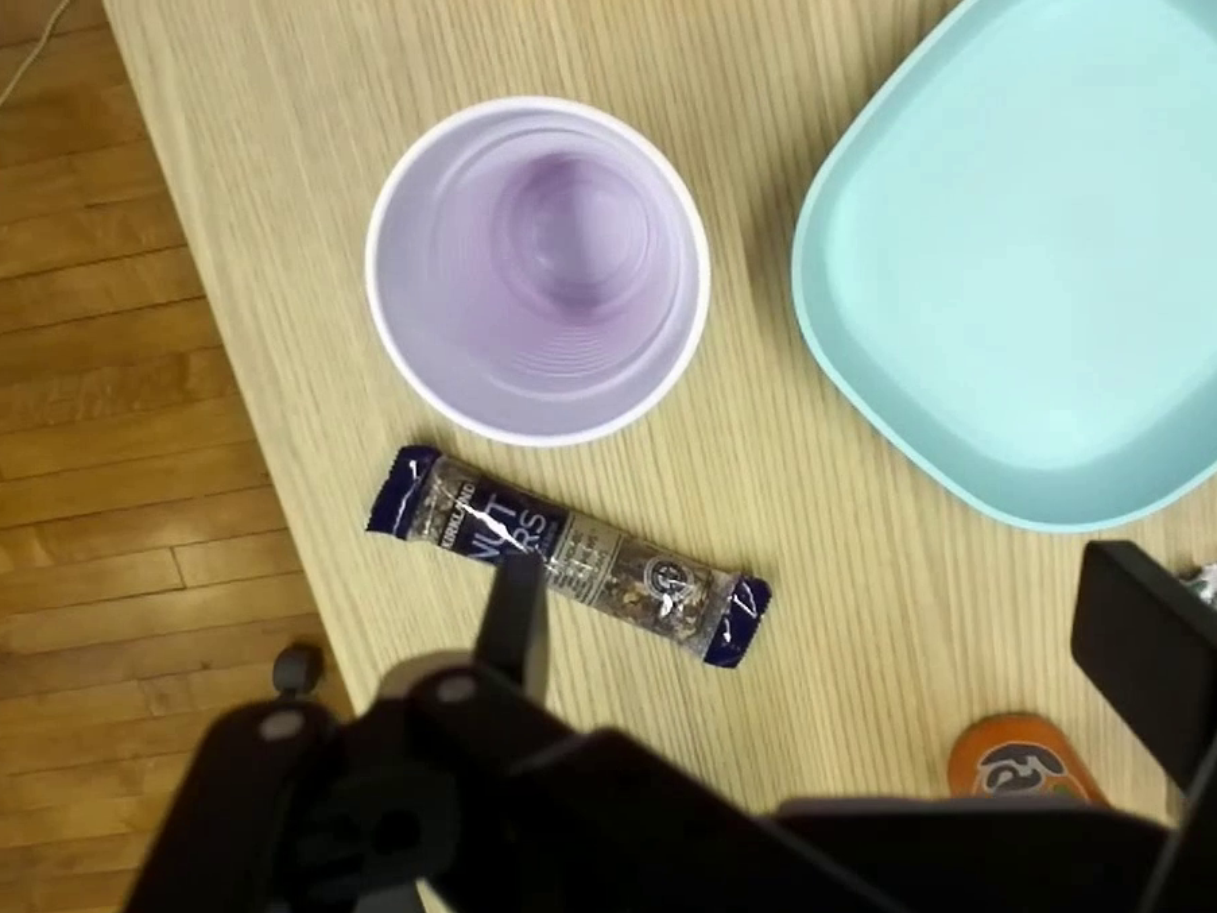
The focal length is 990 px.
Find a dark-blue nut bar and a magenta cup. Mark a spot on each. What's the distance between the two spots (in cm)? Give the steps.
Dark-blue nut bar: pixel (632, 581), depth: about 40.4 cm
Magenta cup: pixel (538, 271), depth: about 38.3 cm
Offset in the image plane: about 12.8 cm
Depth offset = 40.4 - 38.3 = 2.1 cm
Distance = sqrt(offset in the image plane^2 + depth offset^2) = sqrt(12.8^2 + 2.1^2) = 13.0 cm
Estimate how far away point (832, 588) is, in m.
0.42
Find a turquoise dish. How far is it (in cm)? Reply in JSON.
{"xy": [1077, 243], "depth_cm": 37.0}
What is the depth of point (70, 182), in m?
1.09
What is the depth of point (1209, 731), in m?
0.13
